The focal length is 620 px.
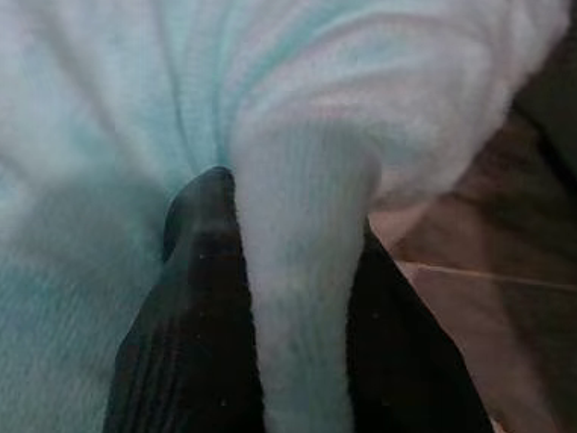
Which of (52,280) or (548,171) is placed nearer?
(52,280)

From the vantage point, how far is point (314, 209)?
0.214 feet

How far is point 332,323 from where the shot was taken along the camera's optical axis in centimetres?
6.3

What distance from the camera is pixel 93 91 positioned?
0.342 feet

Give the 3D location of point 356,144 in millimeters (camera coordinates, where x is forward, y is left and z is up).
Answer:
(72, -8, 8)

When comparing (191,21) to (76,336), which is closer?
(76,336)

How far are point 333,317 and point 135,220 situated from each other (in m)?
0.045

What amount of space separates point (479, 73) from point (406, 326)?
0.048 m

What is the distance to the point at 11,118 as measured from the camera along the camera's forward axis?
3.82 inches

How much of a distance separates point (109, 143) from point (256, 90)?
0.029 metres

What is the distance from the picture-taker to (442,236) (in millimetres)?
749

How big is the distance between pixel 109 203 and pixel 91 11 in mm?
42

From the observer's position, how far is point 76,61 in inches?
4.19

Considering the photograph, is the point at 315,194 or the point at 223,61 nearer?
the point at 315,194

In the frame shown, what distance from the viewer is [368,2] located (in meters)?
0.097

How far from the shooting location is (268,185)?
6.7 cm

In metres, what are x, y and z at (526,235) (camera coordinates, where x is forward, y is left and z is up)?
(0.774, -0.277, -0.020)

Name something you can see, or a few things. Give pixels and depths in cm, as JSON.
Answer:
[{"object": "pillow", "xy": [2, 149], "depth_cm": 9.3}]
